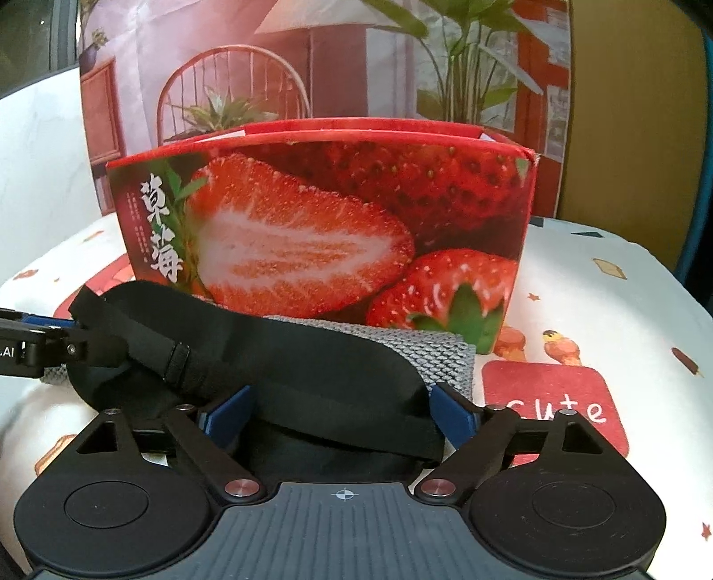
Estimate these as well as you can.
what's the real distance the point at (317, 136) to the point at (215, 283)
0.134m.
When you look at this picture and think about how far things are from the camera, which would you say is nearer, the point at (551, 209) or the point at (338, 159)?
The point at (338, 159).
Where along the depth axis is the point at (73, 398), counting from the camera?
0.163m.
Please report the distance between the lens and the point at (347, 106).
0.562m.
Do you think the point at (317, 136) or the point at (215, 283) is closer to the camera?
The point at (317, 136).
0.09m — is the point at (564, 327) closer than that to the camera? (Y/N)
N.
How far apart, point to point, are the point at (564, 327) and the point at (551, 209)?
0.468m.
